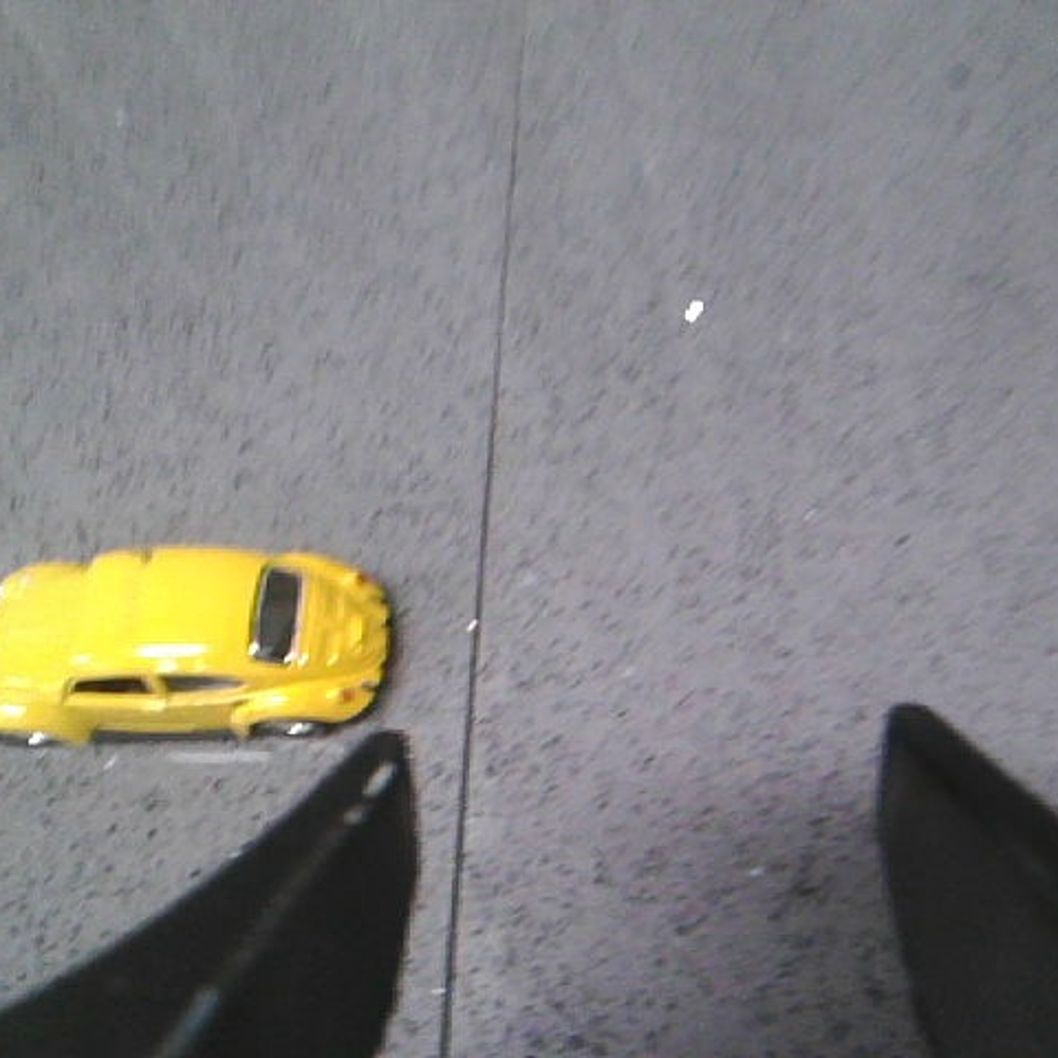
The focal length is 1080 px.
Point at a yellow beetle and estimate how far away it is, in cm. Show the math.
Position in the image: (162, 640)
Opposite edges: (172, 547), (178, 730)
Span in pixels = sqrt((178 - 172)**2 + (730 - 547)**2) = 183 px
True span ~ 4.6 cm
Depth = focal length * true span / span in pixels = 1080 * 4.6 / 183 = 27.1 cm
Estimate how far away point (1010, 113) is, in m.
0.40
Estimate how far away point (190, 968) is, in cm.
7.2
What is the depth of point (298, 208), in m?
0.39
